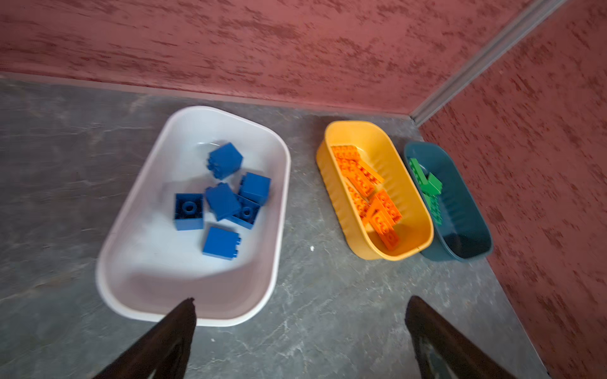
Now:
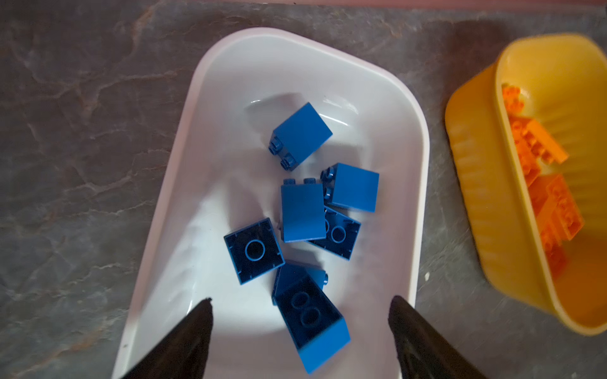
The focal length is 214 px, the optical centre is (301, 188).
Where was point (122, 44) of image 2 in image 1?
[123, 112]
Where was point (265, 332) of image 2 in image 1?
[194, 278]
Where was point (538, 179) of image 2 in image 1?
[374, 192]
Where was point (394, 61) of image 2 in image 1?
[285, 131]
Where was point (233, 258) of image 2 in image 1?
[179, 210]
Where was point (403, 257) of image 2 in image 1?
[278, 212]
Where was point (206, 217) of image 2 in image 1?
[161, 205]
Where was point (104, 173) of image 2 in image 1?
[97, 175]
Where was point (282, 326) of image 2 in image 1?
[208, 274]
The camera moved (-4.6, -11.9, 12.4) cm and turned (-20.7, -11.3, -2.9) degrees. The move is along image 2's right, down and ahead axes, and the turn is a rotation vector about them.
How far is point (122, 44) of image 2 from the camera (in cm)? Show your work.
In image 1: (123, 112)
Lens distortion: small, but non-square pixels can throw off triangulation
Depth ≈ 17.8 cm
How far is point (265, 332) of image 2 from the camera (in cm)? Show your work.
In image 1: (194, 278)
Lens distortion: small, but non-square pixels can throw off triangulation
Depth ≈ 17.9 cm
